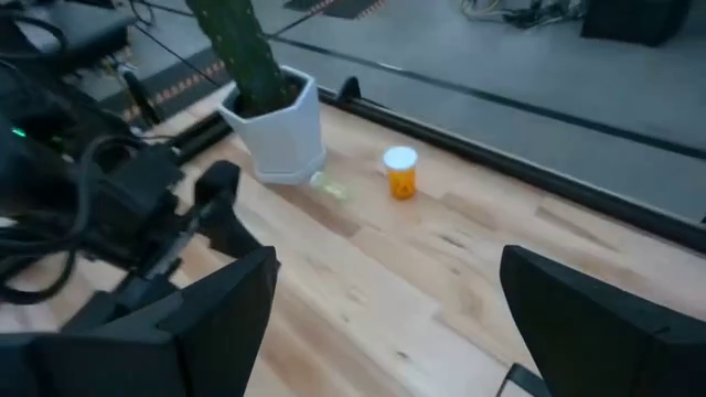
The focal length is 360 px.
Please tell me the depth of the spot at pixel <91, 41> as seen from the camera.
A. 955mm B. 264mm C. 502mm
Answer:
A
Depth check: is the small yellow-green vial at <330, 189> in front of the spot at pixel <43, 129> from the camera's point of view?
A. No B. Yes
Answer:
A
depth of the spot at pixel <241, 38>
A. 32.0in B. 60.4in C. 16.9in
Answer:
C
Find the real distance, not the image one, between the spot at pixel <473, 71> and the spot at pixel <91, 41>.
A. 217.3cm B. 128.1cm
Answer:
A
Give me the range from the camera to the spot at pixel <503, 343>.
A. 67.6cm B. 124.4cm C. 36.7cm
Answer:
C
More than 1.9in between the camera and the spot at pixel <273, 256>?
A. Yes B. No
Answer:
A
